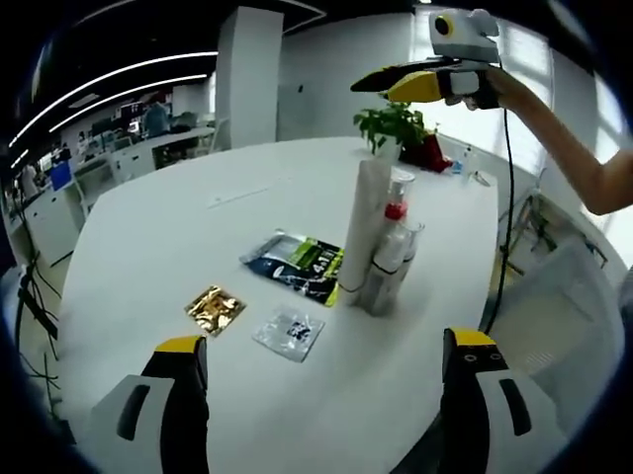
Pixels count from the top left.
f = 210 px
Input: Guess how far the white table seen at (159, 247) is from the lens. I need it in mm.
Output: Approximately 322 millimeters.
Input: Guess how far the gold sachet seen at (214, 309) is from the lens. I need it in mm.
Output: Approximately 239 millimeters.
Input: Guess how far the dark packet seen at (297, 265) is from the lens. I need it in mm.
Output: Approximately 321 millimeters.
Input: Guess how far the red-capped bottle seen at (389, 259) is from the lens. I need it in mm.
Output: Approximately 203 millimeters.
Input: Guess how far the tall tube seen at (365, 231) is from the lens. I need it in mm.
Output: Approximately 197 millimeters.
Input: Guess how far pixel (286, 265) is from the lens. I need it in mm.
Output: Approximately 318 millimeters.
